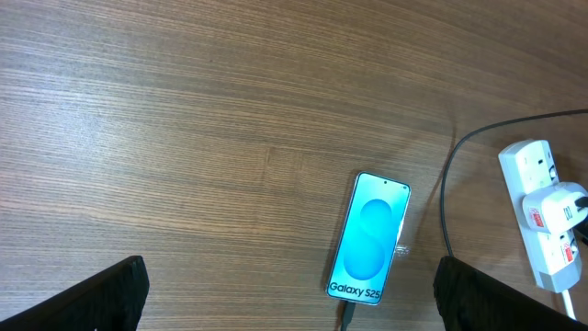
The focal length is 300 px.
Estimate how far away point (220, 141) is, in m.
0.306
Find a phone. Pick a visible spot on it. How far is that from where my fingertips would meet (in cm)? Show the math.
Where the fingertips would meet: pixel (291, 272), depth ≈ 9.5 cm
Phone: pixel (378, 202), depth ≈ 34.1 cm
Forward = object depth − fingertip depth = 34.1 − 9.5 = 24.6 cm
Right of the fingertips ≈ 9.8 cm
Down from the fingertips ≈ 0.8 cm
Straight-line distance = √(forward² + right² + down²) = √(24.6² + 9.8² + 0.8²) = 26.5 cm
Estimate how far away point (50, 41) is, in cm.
26.8
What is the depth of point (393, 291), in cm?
36.1
